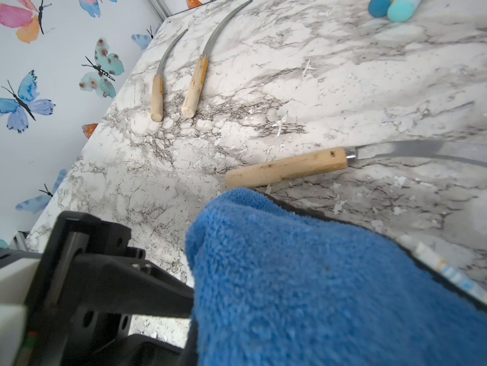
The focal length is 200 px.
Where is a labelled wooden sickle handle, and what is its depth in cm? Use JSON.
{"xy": [327, 160], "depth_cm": 19.7}
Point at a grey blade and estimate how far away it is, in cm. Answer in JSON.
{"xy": [208, 48], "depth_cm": 41.6}
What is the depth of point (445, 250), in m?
0.149
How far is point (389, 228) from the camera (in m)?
0.170
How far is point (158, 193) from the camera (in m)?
0.326
